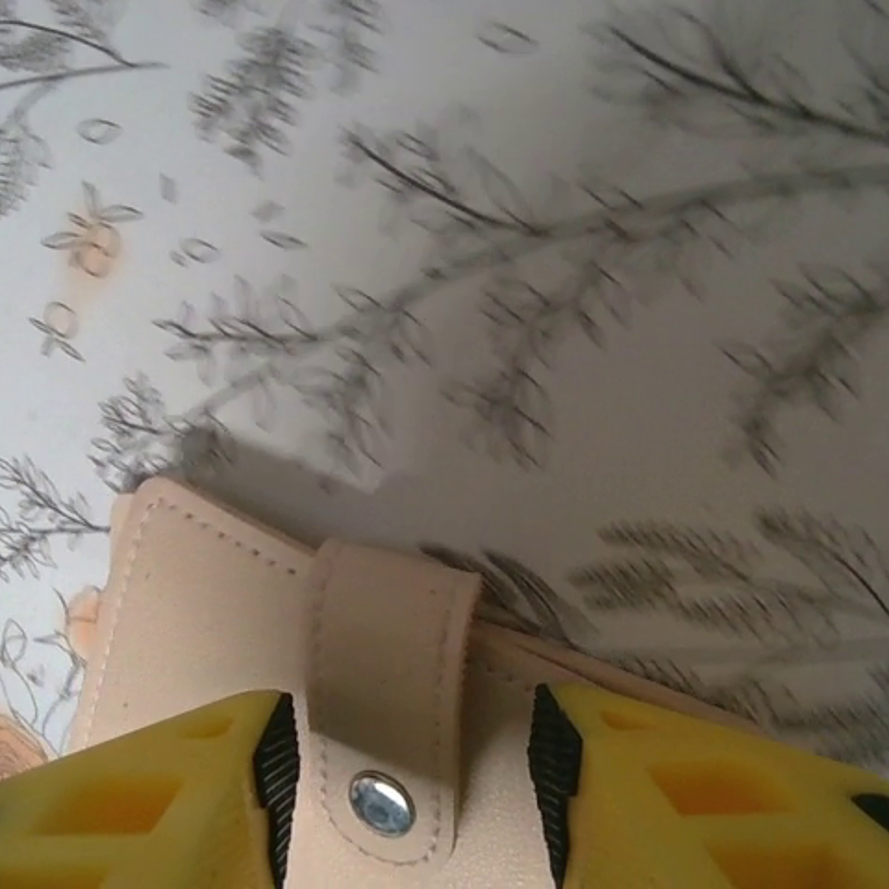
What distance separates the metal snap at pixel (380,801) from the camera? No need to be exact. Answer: about 4 inches
